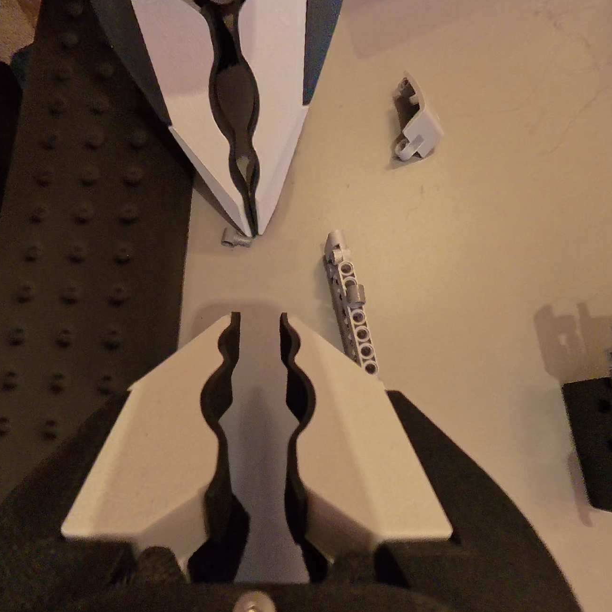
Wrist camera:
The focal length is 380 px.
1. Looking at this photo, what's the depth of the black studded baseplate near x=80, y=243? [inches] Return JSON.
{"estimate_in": 7}
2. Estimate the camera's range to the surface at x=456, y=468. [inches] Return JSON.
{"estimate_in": 3}
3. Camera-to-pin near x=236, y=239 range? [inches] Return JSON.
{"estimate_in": 8}
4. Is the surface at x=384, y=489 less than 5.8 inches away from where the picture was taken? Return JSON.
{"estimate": true}
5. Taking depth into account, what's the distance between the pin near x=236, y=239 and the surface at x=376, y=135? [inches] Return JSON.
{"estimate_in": 4}
